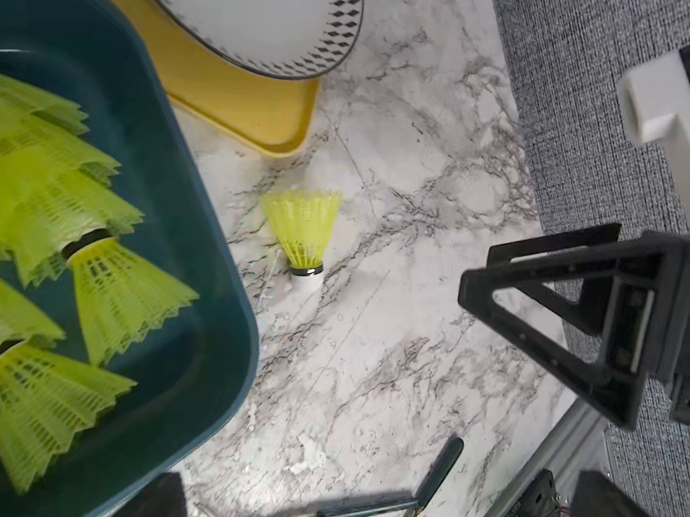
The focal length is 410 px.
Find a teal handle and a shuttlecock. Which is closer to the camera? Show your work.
Teal handle: pixel (455, 443), depth ≈ 44.8 cm
Shuttlecock: pixel (46, 395), depth ≈ 20.4 cm
Compare the depths: 20.4 < 44.8
Closer: shuttlecock
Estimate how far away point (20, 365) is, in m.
0.20
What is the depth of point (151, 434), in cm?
24.1
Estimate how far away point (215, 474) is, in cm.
28.8
